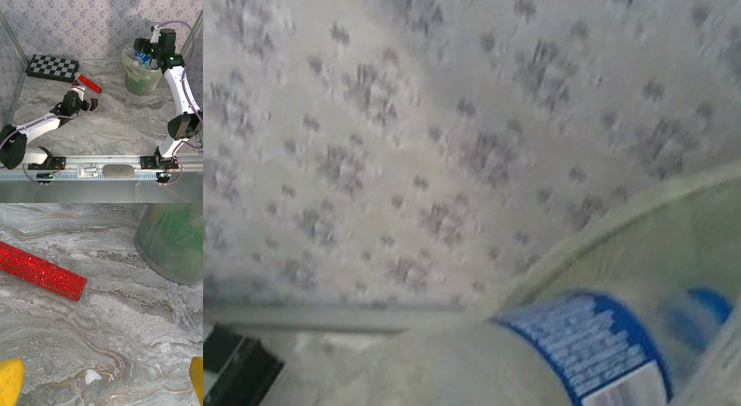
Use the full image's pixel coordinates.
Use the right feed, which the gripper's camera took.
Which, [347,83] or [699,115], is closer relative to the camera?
[699,115]

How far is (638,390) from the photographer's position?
0.188 metres

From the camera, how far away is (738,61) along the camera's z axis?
363 millimetres

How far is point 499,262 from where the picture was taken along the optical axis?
55.6 cm

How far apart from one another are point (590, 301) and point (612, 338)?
1.5 centimetres

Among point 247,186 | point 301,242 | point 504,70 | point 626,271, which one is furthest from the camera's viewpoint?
point 301,242

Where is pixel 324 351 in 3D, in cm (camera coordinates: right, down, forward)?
(-13.0, 13.1, 62.1)

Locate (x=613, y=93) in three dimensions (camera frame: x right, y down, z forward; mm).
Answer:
(82, -63, 400)

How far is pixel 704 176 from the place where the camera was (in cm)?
24.4

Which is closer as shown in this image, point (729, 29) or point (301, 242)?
point (729, 29)

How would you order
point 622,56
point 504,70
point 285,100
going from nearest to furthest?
point 622,56, point 504,70, point 285,100

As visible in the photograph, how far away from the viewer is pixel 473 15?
0.383 m

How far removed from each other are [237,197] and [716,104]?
1.252 feet

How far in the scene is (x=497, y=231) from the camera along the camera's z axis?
52.5 centimetres

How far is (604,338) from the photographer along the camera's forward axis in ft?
0.629

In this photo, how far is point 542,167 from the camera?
0.461m

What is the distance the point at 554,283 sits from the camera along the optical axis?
0.791 feet

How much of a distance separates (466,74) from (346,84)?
0.269ft

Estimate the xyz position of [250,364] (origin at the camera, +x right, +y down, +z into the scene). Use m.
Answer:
(-0.188, 0.136, 0.597)

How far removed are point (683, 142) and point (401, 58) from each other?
0.578 feet

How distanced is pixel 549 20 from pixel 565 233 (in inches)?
7.18

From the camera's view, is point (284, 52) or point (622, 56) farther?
point (284, 52)

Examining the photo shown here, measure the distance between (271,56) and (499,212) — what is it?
0.188 metres
